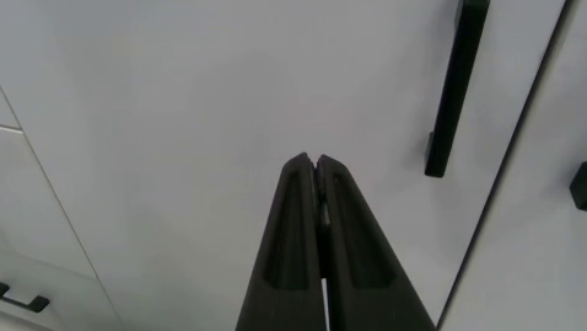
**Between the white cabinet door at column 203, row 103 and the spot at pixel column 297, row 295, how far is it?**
Just about 8.0 in.

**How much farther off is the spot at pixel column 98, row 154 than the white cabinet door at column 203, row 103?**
2.8 in.

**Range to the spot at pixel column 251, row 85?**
Depth: 9.3 in.

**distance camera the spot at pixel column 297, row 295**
Somewhere near 2.9 in.

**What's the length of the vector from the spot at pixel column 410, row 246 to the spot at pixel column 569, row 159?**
Somewhere around 4.2 in.

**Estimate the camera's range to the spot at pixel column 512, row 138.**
Roughly 8.3 in.

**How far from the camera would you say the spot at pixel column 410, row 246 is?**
I'd estimate 10.7 in.

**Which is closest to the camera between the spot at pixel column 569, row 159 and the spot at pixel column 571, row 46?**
The spot at pixel column 571, row 46, I think.

